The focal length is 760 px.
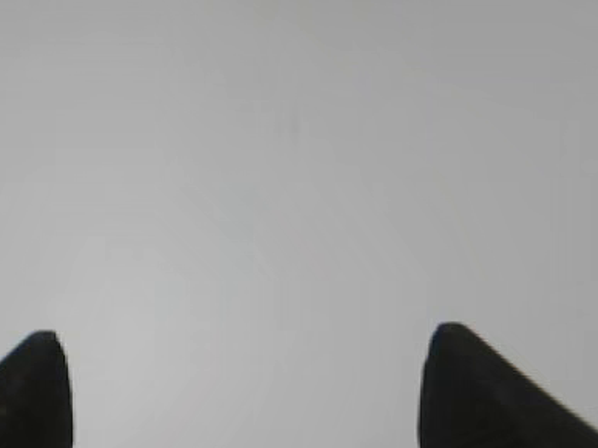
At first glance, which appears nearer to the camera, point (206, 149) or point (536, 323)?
point (536, 323)

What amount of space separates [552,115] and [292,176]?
149 millimetres

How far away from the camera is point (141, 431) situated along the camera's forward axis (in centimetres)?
33.4

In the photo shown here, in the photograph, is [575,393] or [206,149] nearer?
[575,393]

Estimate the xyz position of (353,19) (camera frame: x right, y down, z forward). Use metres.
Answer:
(0.032, -0.124, 0.463)

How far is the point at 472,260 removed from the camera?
15.04 inches

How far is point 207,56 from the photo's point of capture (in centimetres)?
44.6

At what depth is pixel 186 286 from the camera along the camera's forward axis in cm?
37.0

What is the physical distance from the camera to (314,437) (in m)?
0.335

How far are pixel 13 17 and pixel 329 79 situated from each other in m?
0.199

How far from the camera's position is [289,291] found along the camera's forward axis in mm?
371

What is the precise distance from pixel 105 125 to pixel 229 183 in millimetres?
80

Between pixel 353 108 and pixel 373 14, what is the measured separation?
74 millimetres

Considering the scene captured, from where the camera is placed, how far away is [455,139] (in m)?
0.420

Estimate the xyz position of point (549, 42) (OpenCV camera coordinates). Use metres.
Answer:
(0.146, -0.106, 0.457)

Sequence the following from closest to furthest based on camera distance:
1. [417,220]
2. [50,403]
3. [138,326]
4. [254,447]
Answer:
[50,403]
[254,447]
[138,326]
[417,220]

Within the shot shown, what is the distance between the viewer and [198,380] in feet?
1.137

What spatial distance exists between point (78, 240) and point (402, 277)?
165 millimetres

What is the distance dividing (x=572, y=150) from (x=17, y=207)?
29.6 centimetres

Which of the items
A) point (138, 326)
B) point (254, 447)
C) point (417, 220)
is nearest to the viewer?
point (254, 447)

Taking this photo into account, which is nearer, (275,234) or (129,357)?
(129,357)

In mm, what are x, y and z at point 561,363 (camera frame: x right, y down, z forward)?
(120, 64, 357)

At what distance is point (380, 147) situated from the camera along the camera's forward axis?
0.416m
